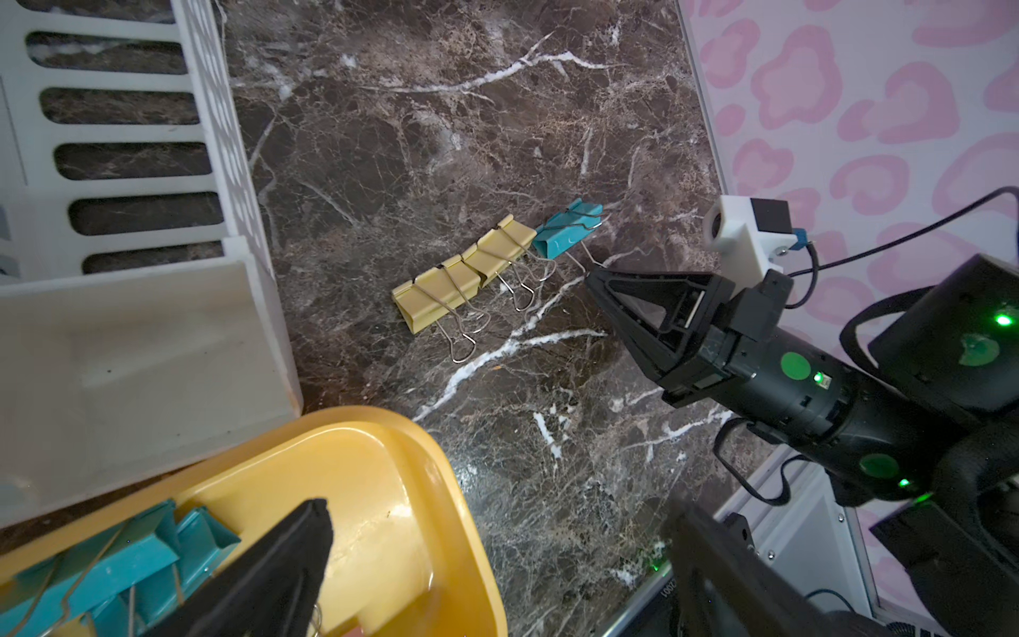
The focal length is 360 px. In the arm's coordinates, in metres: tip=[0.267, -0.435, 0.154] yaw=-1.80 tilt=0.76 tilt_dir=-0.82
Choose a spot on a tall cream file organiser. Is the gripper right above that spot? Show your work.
Tall cream file organiser: pixel (146, 359)
Spot straight below the gripper: (419, 459)
Offset right in the image: about -0.114 m
Offset up in the image: about 0.042 m
Image right, in the arm's axes = (cos(yaw), sin(yaw)) = (cos(-1.80), sin(-1.80)) = (-0.227, -0.974)
Image up, in the arm's axes = (-sin(yaw), cos(yaw)) = (0.974, -0.227)
Move = offset right * image right + offset up * image up = -0.114 * (-0.227, -0.974) + 0.042 * (0.974, -0.227) = (0.067, 0.102) m
Target = tip + move = (0.267, -0.435) + (0.067, 0.102) = (0.334, -0.333) m
Length of the move = sqrt(0.067^2 + 0.102^2) = 0.122 m
Lined up (within 0.02 m)? 0.122 >= 0.02, so no
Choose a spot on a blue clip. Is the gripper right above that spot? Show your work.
Blue clip: pixel (578, 220)
Spot straight below the gripper: (419, 459)
Offset right in the image: about 0.130 m
Offset up in the image: about 0.143 m
Image right, in the arm's axes = (cos(yaw), sin(yaw)) = (cos(-1.80), sin(-1.80)) = (-0.227, -0.974)
Image up, in the arm's axes = (-sin(yaw), cos(yaw)) = (0.974, -0.227)
Move = offset right * image right + offset up * image up = 0.130 * (-0.227, -0.974) + 0.143 * (0.974, -0.227) = (0.110, -0.159) m
Target = tip + move = (0.267, -0.435) + (0.110, -0.159) = (0.377, -0.594) m
Length of the move = sqrt(0.110^2 + (-0.159)^2) = 0.193 m
Lined up (within 0.02 m)? 0.193 >= 0.02, so no
